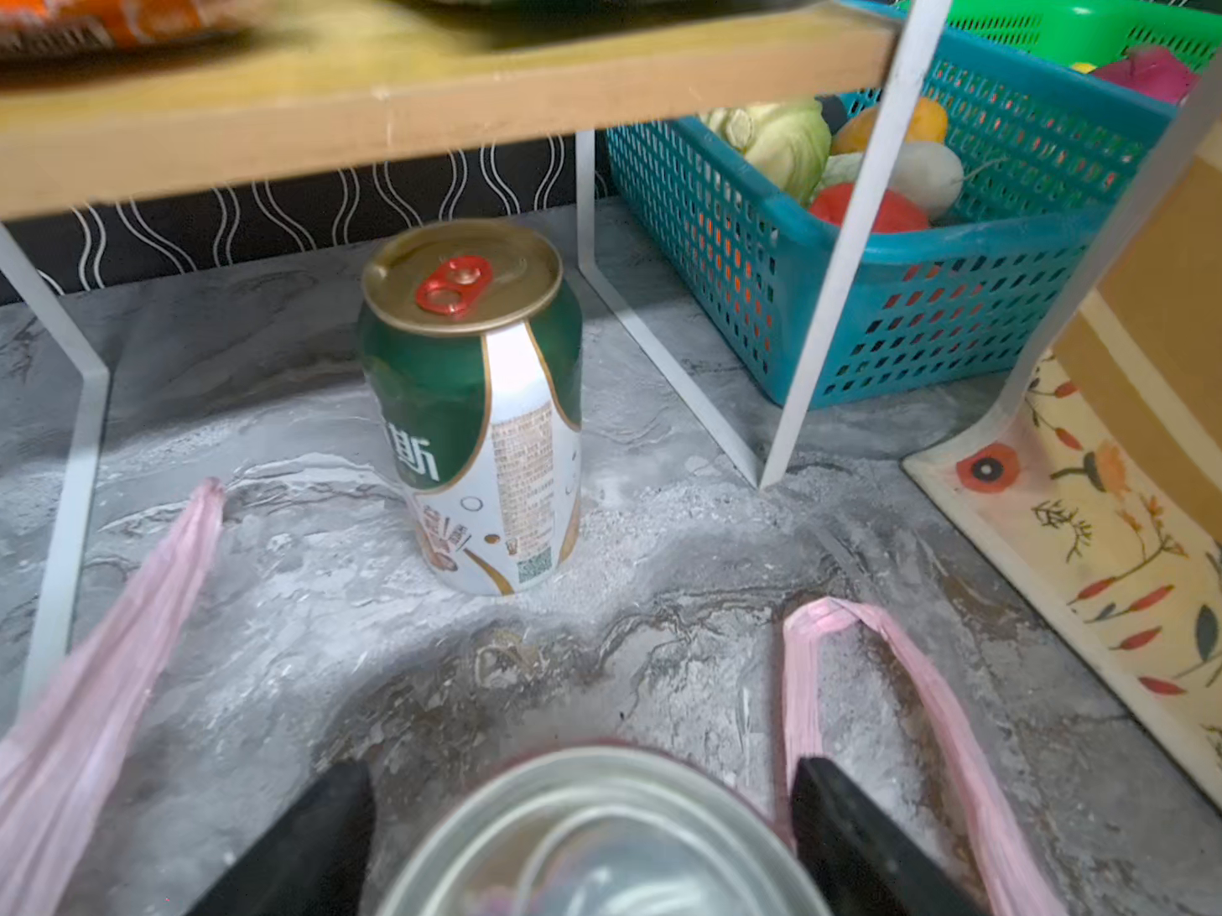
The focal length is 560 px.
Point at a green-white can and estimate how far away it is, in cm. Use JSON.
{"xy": [473, 316], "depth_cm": 14.2}
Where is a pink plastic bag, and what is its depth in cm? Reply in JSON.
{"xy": [1027, 907], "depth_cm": 14.2}
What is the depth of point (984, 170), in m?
0.385
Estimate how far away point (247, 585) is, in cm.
22.1
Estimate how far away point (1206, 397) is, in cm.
17.4
